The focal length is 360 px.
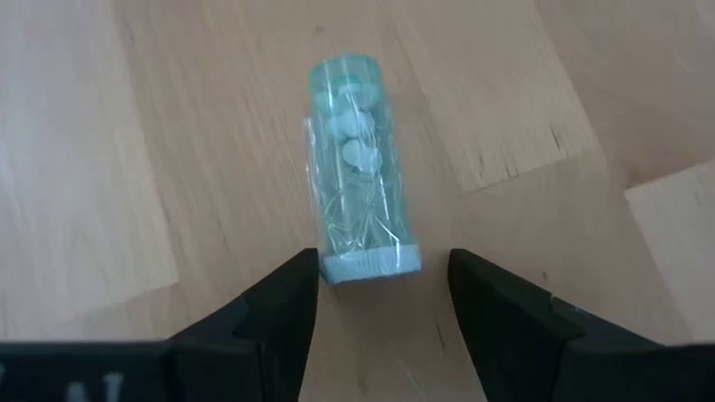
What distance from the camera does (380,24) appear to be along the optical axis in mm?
124

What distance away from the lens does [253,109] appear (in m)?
0.123

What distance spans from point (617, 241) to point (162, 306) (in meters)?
0.143

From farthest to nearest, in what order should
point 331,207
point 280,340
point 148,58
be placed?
point 148,58
point 331,207
point 280,340

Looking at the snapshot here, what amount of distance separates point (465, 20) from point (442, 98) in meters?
0.029

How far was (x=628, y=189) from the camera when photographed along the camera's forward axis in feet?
0.359

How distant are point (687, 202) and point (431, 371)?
9.2 centimetres

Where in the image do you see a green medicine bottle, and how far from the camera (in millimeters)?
(356, 168), 104 millimeters

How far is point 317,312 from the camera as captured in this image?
11.2cm

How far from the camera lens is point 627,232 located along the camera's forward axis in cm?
10.8

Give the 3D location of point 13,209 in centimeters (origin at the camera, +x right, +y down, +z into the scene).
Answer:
(-12.0, 0.3, 12.5)

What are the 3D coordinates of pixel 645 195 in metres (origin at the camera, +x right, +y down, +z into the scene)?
(0.087, -0.001, 0.109)

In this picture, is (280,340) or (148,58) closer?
(280,340)

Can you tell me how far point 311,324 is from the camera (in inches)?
3.49

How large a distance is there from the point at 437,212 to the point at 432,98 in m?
0.038

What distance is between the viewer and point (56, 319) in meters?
0.118

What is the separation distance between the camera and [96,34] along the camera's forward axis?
13.2 centimetres

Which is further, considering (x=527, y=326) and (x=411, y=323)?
(x=411, y=323)
